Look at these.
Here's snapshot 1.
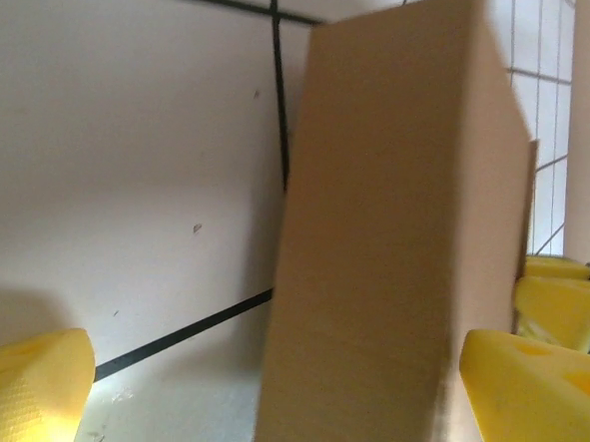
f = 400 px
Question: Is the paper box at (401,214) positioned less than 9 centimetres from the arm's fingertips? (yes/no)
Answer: Yes

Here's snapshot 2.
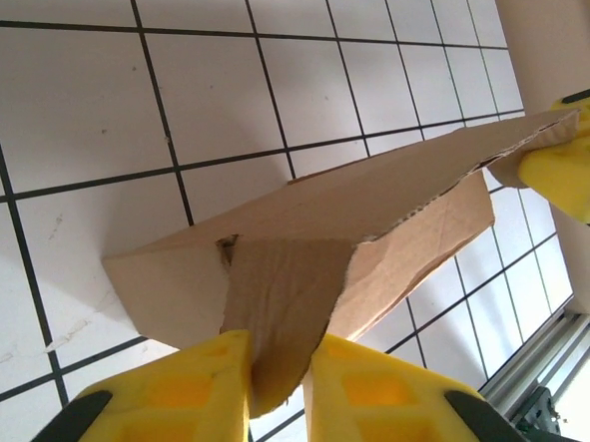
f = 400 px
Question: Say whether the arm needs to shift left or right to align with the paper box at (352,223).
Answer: right

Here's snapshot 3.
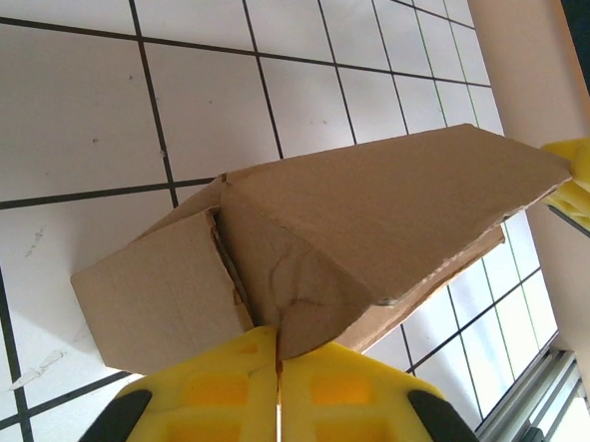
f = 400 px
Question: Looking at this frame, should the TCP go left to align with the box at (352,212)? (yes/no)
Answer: No

